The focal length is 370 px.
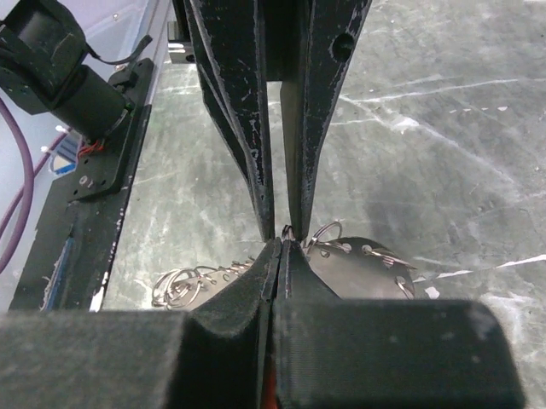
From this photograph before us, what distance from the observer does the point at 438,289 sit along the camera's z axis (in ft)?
0.633

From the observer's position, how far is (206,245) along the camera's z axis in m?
0.289

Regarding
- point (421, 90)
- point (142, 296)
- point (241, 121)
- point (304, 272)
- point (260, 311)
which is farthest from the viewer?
point (142, 296)

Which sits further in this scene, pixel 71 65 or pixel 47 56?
pixel 71 65

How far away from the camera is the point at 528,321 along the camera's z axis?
167 mm

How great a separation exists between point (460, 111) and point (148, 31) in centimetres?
46.1

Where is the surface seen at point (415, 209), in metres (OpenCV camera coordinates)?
(0.087, 0.003, 0.221)

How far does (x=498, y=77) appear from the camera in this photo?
23.5 centimetres

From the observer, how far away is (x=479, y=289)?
0.183m

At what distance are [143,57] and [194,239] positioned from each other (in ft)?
1.037

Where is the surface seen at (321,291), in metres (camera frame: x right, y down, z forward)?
(0.012, 0.021, 0.089)

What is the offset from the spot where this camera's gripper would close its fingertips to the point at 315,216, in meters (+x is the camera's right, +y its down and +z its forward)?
(0.024, -0.010, 0.105)

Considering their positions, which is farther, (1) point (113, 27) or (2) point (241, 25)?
(1) point (113, 27)

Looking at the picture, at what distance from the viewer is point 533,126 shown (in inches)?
8.22

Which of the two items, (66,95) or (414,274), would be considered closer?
(414,274)

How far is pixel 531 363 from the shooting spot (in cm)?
15.9

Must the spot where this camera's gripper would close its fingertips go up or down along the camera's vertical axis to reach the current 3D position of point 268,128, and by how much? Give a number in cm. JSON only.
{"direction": "up", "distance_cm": 4.6}

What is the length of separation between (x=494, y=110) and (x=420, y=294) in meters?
0.130

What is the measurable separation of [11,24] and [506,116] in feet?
1.248

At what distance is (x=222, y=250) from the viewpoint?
0.913 feet

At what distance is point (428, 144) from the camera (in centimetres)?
23.8

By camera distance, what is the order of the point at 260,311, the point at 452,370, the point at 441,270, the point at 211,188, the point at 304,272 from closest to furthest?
the point at 452,370 < the point at 260,311 < the point at 304,272 < the point at 441,270 < the point at 211,188

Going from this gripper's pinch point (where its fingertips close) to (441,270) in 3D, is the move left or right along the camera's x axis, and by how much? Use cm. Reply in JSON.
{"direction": "right", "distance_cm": 8.8}

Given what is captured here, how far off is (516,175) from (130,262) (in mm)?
294

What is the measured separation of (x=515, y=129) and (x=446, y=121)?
0.137 ft

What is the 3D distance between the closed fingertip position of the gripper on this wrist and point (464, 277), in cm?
10.7

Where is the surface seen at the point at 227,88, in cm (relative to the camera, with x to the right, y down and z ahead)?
(-1.5, -3.9, 12.4)
